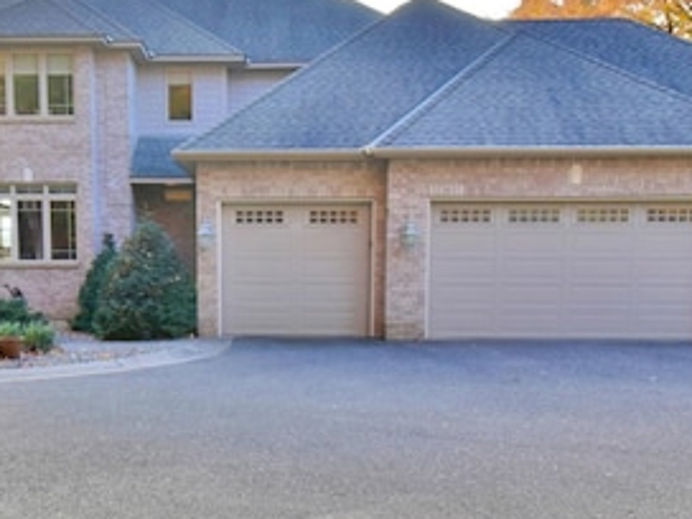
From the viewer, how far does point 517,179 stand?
46.0 ft

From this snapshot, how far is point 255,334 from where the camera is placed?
46.1ft

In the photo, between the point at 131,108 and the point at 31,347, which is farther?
the point at 131,108

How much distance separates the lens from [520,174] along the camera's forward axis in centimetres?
1402

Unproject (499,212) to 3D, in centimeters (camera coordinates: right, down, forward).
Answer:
(266, -80, 1421)

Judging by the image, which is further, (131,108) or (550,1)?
(550,1)

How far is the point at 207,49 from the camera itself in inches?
722

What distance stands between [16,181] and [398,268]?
8717 millimetres

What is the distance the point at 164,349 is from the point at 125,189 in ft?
20.7

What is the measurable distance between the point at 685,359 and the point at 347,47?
9.60 m

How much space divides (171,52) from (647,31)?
1101 centimetres

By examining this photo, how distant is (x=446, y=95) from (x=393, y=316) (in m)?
4.48

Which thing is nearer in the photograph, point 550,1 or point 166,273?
point 166,273

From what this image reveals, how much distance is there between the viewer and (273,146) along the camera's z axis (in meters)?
13.9

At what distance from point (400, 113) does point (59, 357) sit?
8085mm

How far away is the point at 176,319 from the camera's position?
13.5m

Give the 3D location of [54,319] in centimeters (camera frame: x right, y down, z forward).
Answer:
(-665, 135, 1603)

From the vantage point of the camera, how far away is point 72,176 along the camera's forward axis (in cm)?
1606

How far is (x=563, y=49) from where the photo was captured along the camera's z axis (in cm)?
1733

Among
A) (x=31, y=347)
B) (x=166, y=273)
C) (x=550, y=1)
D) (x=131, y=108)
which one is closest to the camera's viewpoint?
(x=31, y=347)

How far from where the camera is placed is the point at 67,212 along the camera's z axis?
16.2m

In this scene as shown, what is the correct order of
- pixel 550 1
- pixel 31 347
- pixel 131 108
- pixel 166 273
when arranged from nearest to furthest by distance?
pixel 31 347 < pixel 166 273 < pixel 131 108 < pixel 550 1

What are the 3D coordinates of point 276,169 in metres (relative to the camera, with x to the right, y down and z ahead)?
(-1.38, -1.64, 13.95)
